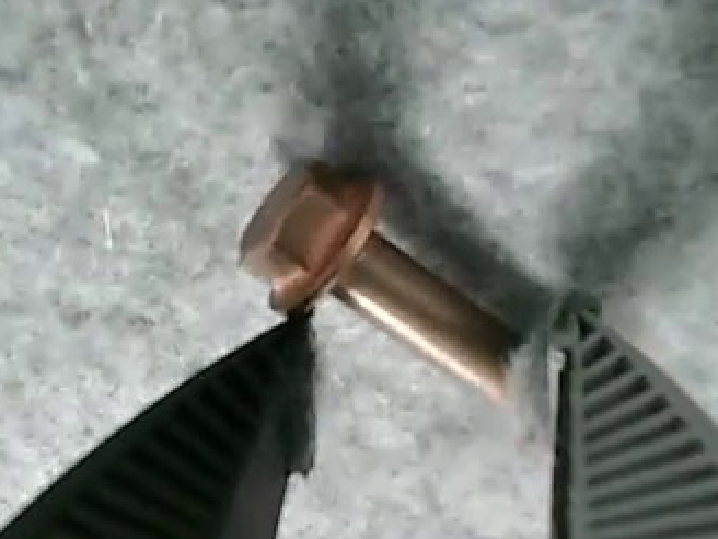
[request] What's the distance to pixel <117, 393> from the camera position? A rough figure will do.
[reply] ~16 cm
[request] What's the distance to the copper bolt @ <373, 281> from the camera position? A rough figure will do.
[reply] ~12 cm
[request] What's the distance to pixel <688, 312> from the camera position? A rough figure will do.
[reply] ~12 cm
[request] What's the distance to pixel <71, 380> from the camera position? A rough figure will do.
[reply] ~16 cm
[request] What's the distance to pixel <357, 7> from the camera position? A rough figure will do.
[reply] ~11 cm
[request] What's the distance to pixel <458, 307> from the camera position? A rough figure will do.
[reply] ~12 cm
